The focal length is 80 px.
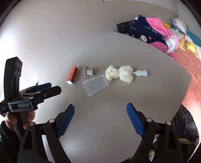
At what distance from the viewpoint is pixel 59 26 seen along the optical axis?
25.5 cm

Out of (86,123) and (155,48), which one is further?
(155,48)

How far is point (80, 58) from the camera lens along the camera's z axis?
31.6 centimetres

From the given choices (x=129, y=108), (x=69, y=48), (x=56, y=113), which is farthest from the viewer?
(x=69, y=48)

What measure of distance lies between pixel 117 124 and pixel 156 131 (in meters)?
0.099

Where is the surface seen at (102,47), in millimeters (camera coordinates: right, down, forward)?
(6, -162, 315)

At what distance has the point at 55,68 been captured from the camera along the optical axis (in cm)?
35.2

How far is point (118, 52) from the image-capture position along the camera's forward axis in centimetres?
26.5

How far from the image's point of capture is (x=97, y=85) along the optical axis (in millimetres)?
211

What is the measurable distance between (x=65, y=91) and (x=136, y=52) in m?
0.283

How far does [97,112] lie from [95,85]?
7.5 cm

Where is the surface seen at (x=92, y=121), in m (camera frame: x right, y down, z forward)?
(-0.020, 0.086, 0.164)

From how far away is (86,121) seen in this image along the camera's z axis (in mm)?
168

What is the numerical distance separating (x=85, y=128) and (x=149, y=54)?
1.009 ft

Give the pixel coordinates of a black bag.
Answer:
(184, 126)

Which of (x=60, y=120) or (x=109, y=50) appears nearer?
(x=60, y=120)

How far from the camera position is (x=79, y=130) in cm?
15.9

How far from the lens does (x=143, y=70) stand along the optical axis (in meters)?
0.178
